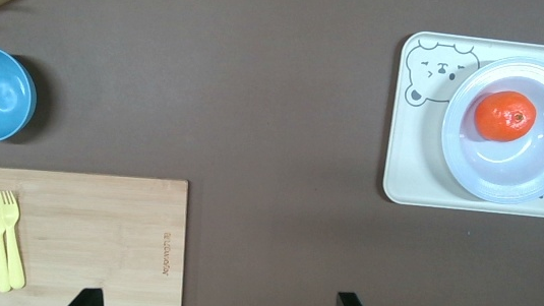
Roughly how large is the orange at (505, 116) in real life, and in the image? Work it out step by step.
Real size ≈ 7.1 cm
Edge pixels: (505, 92), (505, 140)
Apparent size = 140 - 92 = 48 px
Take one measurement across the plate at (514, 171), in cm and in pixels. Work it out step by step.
Real size ≈ 22.4 cm
Edge pixels: (504, 59), (504, 202)
Apparent size = 202 - 59 = 143 px
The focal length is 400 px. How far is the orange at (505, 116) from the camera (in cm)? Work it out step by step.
Distance from the camera = focal length * real size / apparent size = 400 * 7.1 / 48 = 59.2 cm
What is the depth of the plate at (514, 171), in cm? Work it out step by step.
Distance from the camera = focal length * real size / apparent size = 400 * 22.4 / 143 = 62.7 cm
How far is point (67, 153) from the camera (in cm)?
61.3
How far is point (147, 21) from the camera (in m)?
0.593
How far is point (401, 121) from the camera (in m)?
0.615
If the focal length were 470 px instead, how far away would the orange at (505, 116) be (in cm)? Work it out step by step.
Distance from the camera = focal length * real size / apparent size = 470 * 7.1 / 48 = 69.5 cm
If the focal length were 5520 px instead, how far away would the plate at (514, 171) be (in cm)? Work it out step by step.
Distance from the camera = focal length * real size / apparent size = 5520 * 22.4 / 143 = 864.7 cm
